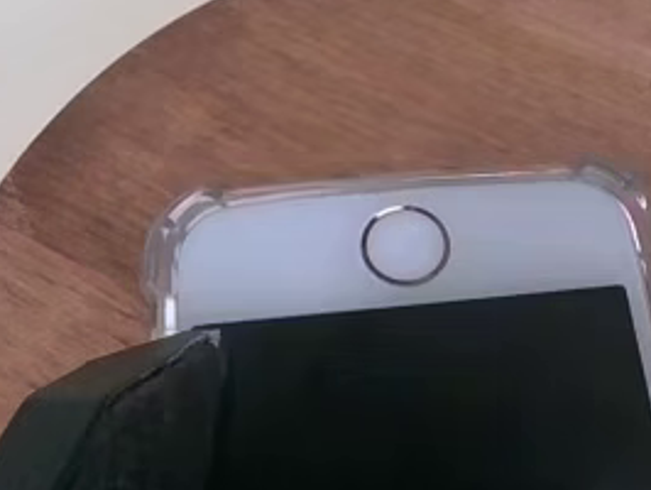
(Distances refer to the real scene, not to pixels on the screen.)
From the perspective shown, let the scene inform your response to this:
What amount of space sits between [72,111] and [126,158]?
0.036 feet

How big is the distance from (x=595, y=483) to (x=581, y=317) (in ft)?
0.063

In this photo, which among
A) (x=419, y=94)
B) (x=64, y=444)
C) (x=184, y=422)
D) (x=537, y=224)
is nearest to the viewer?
(x=64, y=444)

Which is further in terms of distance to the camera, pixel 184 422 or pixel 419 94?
pixel 419 94

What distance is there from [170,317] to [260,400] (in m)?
0.015

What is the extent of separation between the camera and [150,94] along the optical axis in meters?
0.136

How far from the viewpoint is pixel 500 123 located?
5.15 inches

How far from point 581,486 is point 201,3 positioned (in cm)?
9.8

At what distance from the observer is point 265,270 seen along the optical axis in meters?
0.114

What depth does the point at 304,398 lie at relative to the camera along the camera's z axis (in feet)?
0.349

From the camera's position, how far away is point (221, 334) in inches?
4.36

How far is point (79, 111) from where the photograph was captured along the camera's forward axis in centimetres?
13.6

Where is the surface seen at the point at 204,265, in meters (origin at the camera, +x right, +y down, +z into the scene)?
(-0.014, 0.003, 0.114)

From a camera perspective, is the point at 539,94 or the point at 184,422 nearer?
the point at 184,422

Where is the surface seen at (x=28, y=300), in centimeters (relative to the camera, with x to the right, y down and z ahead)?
(-3.5, 0.7, 12.3)

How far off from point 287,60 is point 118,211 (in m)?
0.032

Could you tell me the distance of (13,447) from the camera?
0.241 ft

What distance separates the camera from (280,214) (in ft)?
0.383

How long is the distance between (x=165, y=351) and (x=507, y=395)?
0.037 metres

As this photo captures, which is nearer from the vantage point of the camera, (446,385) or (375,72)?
(446,385)

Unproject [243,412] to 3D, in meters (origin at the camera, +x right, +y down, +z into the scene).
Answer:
(-0.009, 0.018, 0.106)

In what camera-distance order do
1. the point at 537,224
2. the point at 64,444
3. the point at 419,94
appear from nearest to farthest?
the point at 64,444
the point at 537,224
the point at 419,94

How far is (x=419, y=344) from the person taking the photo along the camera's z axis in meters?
0.108
